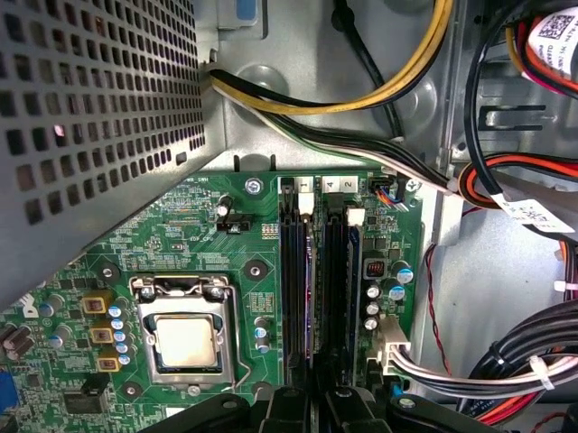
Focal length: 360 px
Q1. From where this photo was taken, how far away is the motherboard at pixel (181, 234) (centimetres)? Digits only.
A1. 17.5

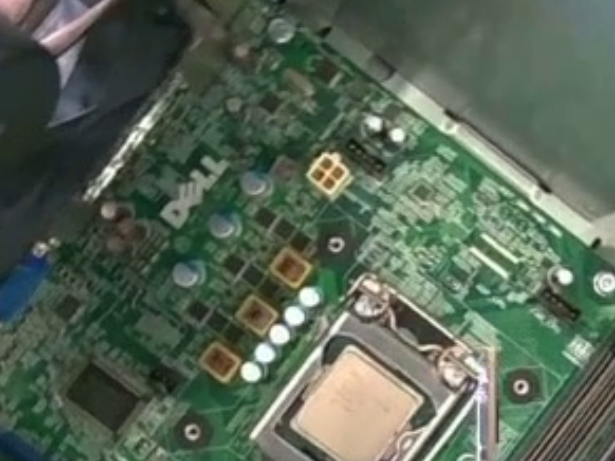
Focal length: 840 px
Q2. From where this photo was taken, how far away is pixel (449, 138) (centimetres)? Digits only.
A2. 27.3

